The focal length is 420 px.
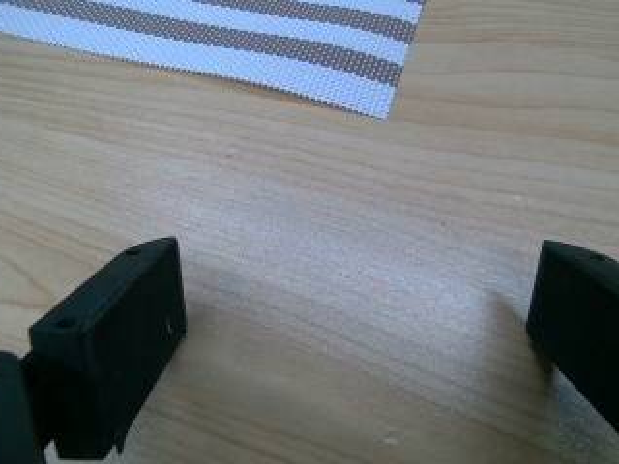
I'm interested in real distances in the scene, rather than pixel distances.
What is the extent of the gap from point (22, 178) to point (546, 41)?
0.592 feet

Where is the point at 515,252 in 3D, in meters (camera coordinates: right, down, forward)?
(0.055, 0.005, 0.110)

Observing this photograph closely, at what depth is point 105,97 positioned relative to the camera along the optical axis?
0.458ft

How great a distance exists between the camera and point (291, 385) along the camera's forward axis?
96 millimetres

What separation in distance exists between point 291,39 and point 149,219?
3.24 inches

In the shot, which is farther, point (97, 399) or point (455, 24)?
point (455, 24)

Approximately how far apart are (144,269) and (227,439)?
44 mm

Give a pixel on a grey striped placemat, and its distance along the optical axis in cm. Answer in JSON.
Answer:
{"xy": [296, 49], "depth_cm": 14.8}

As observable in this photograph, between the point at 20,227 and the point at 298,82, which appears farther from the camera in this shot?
the point at 298,82

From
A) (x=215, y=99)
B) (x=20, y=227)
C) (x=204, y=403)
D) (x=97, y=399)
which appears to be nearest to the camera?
(x=97, y=399)

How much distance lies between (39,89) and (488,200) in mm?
149

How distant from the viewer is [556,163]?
12.4cm

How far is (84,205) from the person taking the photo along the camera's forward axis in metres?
0.120

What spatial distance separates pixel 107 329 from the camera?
6.1 centimetres

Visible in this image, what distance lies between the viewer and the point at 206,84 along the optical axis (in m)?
0.142

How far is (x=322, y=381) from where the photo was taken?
0.316 feet

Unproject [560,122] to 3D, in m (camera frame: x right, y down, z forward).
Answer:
(0.080, -0.035, 0.131)

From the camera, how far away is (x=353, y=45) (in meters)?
0.148
